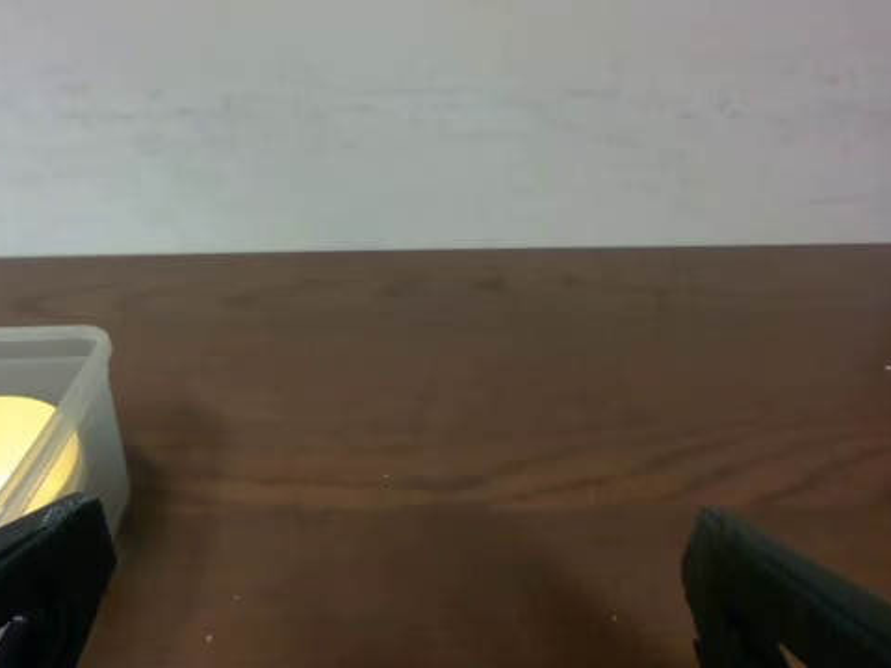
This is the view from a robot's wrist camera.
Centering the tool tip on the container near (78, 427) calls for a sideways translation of 13.9 centimeters left.
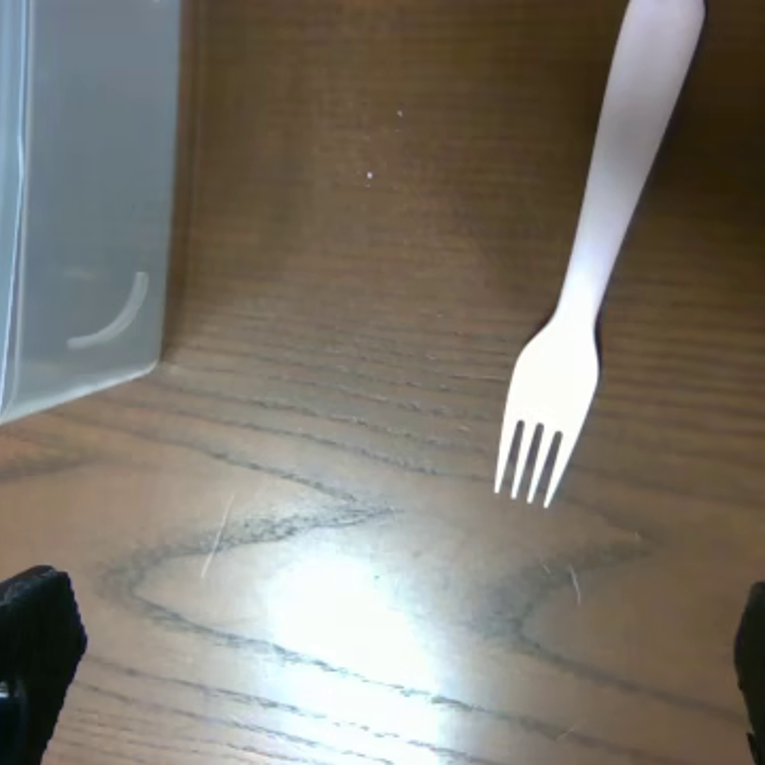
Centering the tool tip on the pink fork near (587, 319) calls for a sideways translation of 5.8 centimeters right.
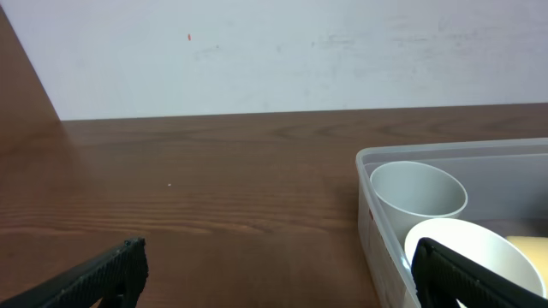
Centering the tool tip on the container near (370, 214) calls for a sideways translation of 7.3 centimeters right.
